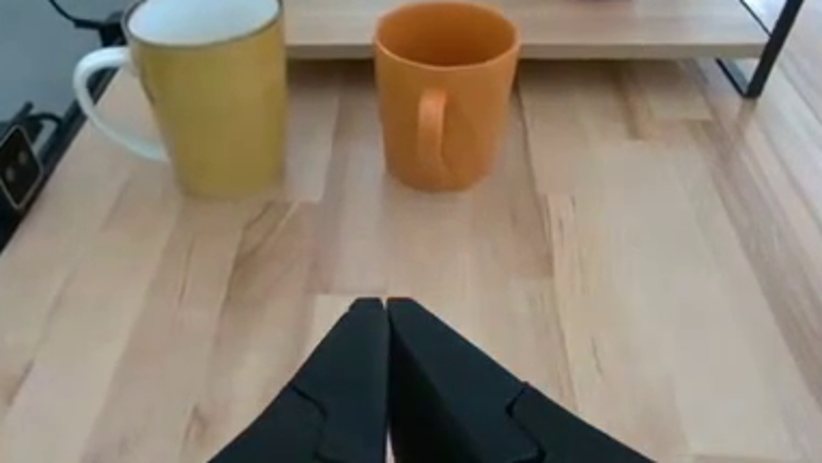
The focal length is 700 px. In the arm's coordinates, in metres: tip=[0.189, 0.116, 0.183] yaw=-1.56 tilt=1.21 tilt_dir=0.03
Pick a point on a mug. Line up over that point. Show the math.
Mug: pixel (205, 26)
Spot straight below the gripper: below the image
Gap right in the image ≈ -0.091 m
Gap up in the image ≈ 0.324 m
Image right, in the arm's axes = (cos(yaw), sin(yaw)) = (cos(-1.56), sin(-1.56)) = (0.011, -1.000)
Image up, in the arm's axes = (-sin(yaw), cos(yaw)) = (1.000, 0.011)
Move = gap right × image right + gap up × image up = -0.091 × (0.011, -1.000) + 0.324 × (1.000, 0.011) = (0.323, 0.095) m
New position = tip + move = (0.189, 0.116) + (0.323, 0.095) = (0.512, 0.211) m
Distance to move = √(0.323² + 0.095²) = 0.337 m
Lined up before the move (within 0.02 m)? 0.337 ≥ 0.02, so no
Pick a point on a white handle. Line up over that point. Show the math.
White handle: pixel (104, 59)
Spot straight below the gripper: below the image
Gap right in the image ≈ -0.147 m
Gap up in the image ≈ 0.294 m
Image right, in the arm's axes = (cos(yaw), sin(yaw)) = (cos(-1.56), sin(-1.56)) = (0.011, -1.000)
Image up, in the arm's axes = (-sin(yaw), cos(yaw)) = (1.000, 0.011)
Move = gap right × image right + gap up × image up = -0.147 × (0.011, -1.000) + 0.294 × (1.000, 0.011) = (0.292, 0.150) m
New position = tip + move = (0.189, 0.116) + (0.292, 0.150) = (0.481, 0.266) m
Distance to move = √(0.292² + 0.150²) = 0.328 m
Lined up before the move (within 0.02 m)? 0.328 ≥ 0.02, so no
